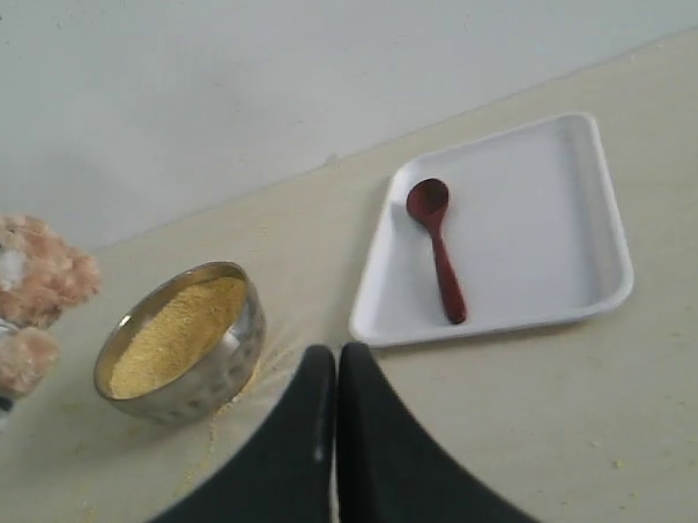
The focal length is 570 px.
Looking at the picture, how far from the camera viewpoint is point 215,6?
0.599 metres

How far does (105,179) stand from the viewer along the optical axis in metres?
0.769

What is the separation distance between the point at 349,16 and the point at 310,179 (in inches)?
7.92

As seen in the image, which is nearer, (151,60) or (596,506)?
(596,506)

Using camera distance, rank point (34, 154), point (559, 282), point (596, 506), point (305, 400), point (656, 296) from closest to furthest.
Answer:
point (305, 400), point (596, 506), point (656, 296), point (559, 282), point (34, 154)

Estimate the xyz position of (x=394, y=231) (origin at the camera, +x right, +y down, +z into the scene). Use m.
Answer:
(0.042, -0.028, 0.522)

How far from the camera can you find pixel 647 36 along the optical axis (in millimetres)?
582

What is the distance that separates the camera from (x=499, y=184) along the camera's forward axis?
0.507 m

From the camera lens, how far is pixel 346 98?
2.154 feet

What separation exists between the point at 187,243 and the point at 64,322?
17.8 centimetres

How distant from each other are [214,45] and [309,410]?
61.8 cm

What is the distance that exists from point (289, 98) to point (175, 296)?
0.289 meters

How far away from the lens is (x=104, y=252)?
0.844 m

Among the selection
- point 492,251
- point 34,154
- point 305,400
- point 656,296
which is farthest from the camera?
point 34,154

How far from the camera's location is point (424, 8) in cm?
58.2

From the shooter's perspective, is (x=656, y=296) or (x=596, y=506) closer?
(x=596, y=506)

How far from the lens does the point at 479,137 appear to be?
0.594 meters

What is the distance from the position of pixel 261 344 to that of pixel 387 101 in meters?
0.346

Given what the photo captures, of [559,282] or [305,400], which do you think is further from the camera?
[559,282]

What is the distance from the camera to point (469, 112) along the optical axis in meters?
0.652

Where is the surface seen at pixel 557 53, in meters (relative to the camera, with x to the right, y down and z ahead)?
(0.221, -0.221, 0.602)

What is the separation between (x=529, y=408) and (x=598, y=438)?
0.128 ft

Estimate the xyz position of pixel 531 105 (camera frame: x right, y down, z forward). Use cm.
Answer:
(19.2, -16.5, 60.1)
